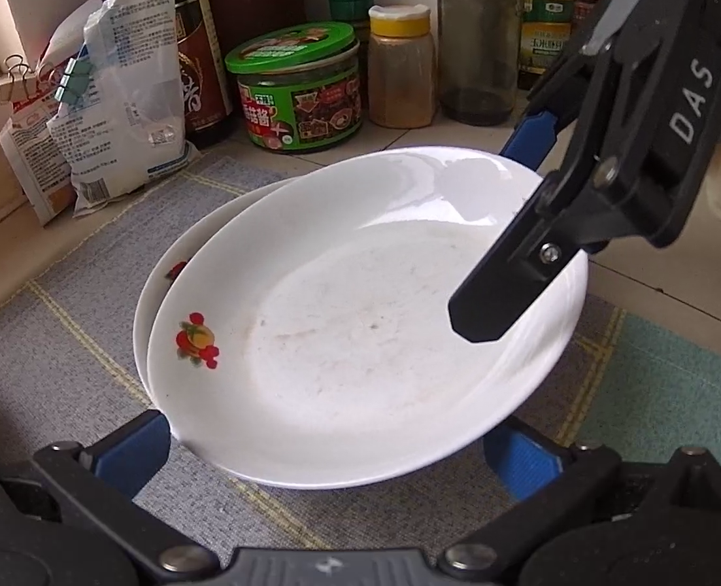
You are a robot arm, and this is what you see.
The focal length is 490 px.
Could you estimate how far pixel (19, 266) is from the camera (inches)? Round it. 12 in
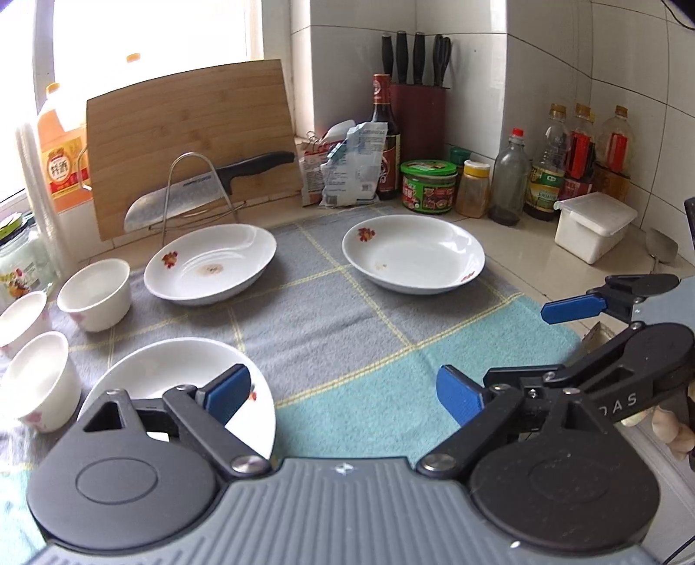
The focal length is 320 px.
Could you estimate how far pixel (173, 178) is from the camera (inches)? Round it. 17 in
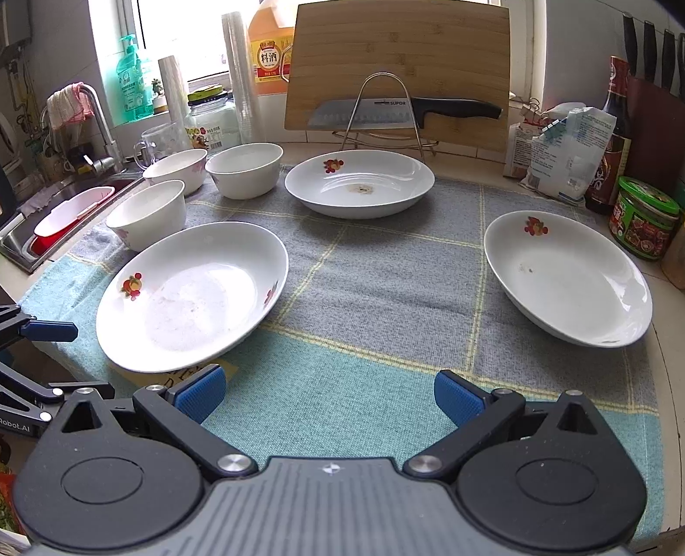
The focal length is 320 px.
Could you estimate how far pixel (239, 157) is from the camera (inches)? Round it. 18 in
